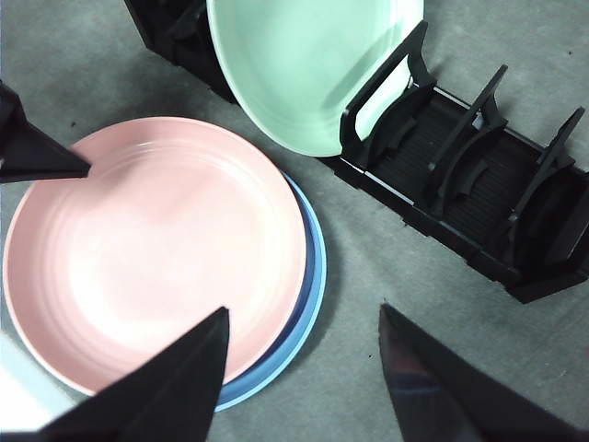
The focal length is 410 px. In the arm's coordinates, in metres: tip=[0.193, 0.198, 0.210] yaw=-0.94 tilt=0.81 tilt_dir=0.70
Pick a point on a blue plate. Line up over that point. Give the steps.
Blue plate: pixel (291, 340)
Where the gripper would land: (320, 373)
Error right in the picture ≈ -0.019 m
Error up in the picture ≈ 0.019 m
Picture right, in the arm's axes = (cos(yaw), sin(yaw)) = (cos(-0.94), sin(-0.94)) = (0.590, -0.808)
Picture up, in the arm's axes = (-sin(yaw), cos(yaw)) = (0.808, 0.590)
Move = error right · picture right + error up · picture up = -0.019 · (0.590, -0.808) + 0.019 · (0.808, 0.590) = (0.004, 0.027) m
Target = tip + move = (0.193, 0.198) + (0.004, 0.027) = (0.197, 0.225) m
Length of the move = √(0.004² + 0.027²) = 0.027 m
Already lined up (within 0.02 m)? 0.027 ≥ 0.02, so no
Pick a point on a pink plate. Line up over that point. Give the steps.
Pink plate: pixel (180, 226)
Where the gripper would land: (320, 373)
Error right in the picture ≈ -0.107 m
Error up in the picture ≈ 0.105 m
Picture right, in the arm's axes = (cos(yaw), sin(yaw)) = (cos(-0.94), sin(-0.94)) = (0.590, -0.808)
Picture up, in the arm's axes = (-sin(yaw), cos(yaw)) = (0.808, 0.590)
Move = error right · picture right + error up · picture up = -0.107 · (0.590, -0.808) + 0.105 · (0.808, 0.590) = (0.022, 0.148) m
Target = tip + move = (0.193, 0.198) + (0.022, 0.148) = (0.215, 0.346) m
Length of the move = √(0.022² + 0.148²) = 0.150 m
Already lined up (within 0.02 m)? 0.150 ≥ 0.02, so no
